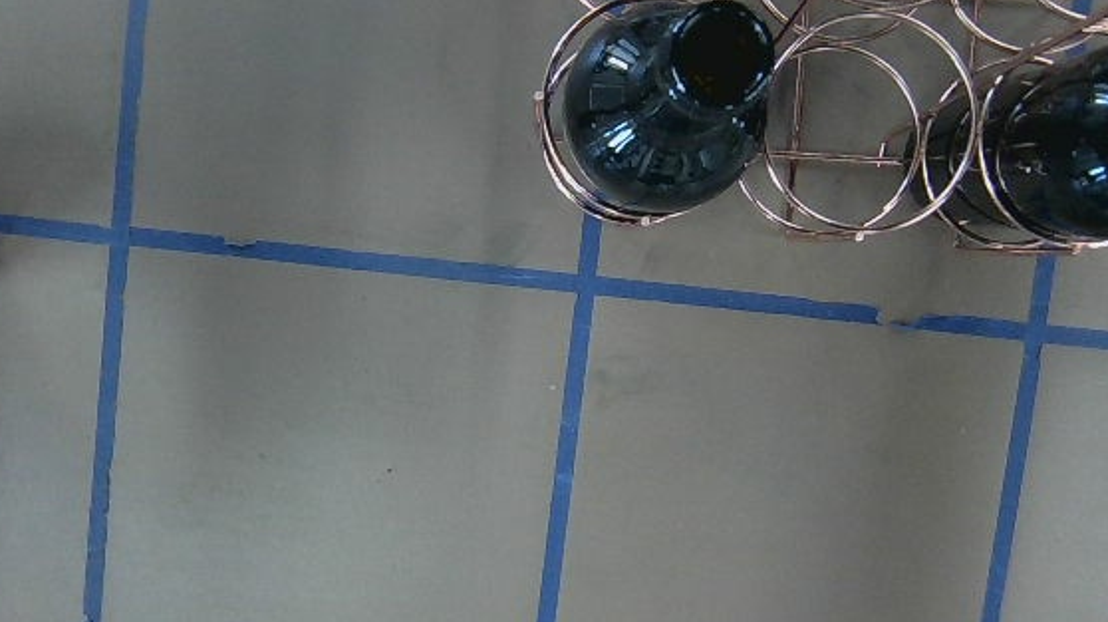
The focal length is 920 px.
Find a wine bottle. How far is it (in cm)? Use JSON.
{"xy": [668, 84], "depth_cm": 22.7}
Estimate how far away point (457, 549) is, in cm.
49.3
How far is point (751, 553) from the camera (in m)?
0.49
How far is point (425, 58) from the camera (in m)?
0.47
